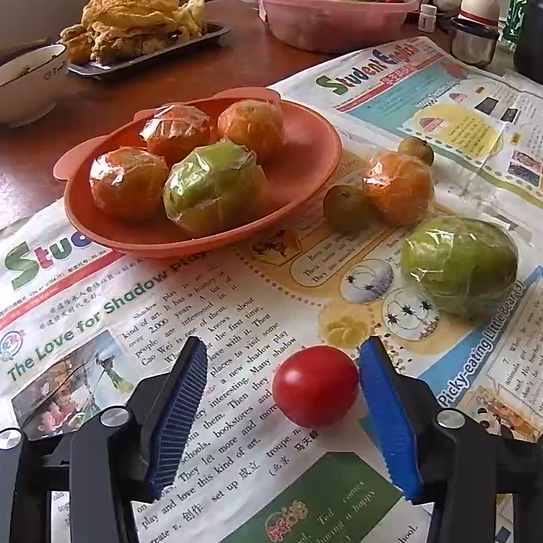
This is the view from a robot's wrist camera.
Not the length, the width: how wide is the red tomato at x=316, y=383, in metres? 0.029 m
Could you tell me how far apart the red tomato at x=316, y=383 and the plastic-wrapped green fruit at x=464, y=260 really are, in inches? 2.9 in
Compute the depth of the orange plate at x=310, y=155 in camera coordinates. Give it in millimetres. 216 mm
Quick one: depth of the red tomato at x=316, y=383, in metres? 0.114 m
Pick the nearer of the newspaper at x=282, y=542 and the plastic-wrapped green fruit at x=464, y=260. the newspaper
